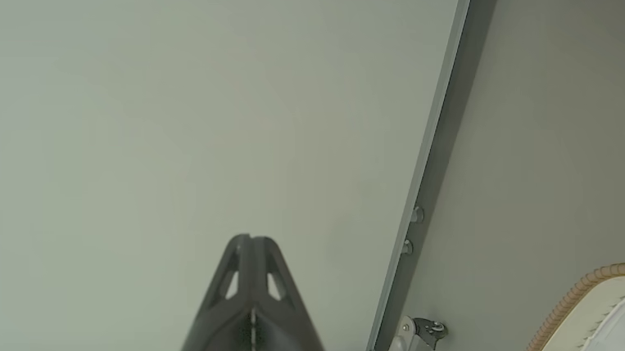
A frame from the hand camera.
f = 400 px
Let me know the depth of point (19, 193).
approx. 63.2 centimetres

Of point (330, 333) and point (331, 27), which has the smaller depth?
point (331, 27)

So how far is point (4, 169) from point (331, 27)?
approx. 59.4 centimetres

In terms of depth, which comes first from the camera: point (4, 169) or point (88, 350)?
point (4, 169)

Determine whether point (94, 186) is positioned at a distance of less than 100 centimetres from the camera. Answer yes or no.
yes

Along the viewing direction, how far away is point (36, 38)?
approx. 55.5 centimetres

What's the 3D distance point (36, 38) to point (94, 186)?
approx. 25.3 centimetres

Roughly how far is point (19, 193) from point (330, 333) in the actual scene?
approx. 74.5 centimetres

